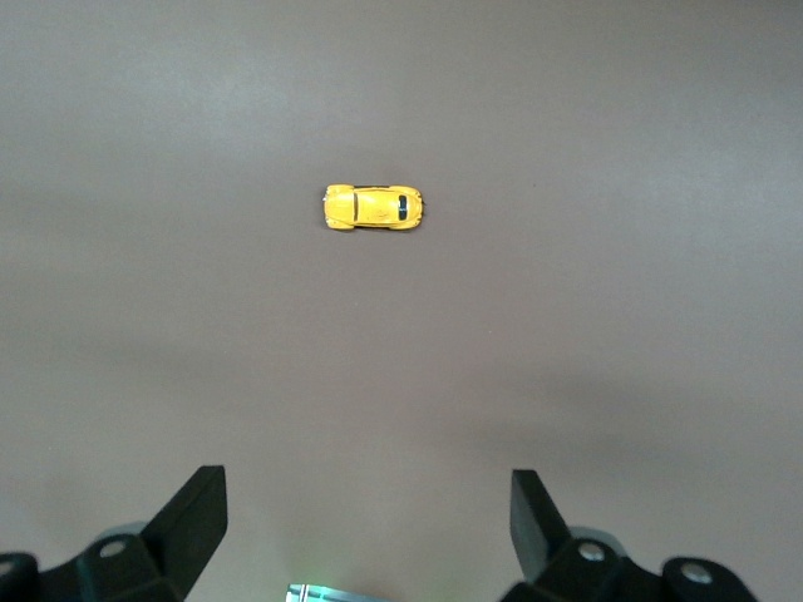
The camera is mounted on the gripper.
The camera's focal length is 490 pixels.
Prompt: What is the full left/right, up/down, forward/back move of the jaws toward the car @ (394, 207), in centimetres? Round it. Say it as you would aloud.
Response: Right by zero centimetres, then up by twelve centimetres, then forward by thirty-seven centimetres.

